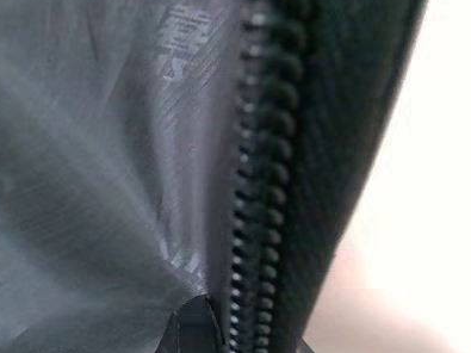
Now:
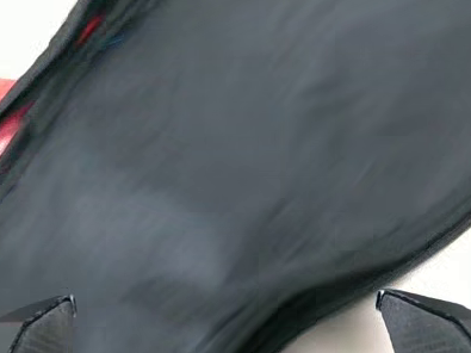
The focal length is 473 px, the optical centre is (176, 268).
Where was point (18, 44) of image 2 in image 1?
out of view
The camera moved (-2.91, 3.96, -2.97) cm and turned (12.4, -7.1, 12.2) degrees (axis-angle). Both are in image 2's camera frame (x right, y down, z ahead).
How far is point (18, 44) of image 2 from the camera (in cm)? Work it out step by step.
Same point in image 1: out of view, so can't triangulate
Depth by eye ≈ 21.6 cm
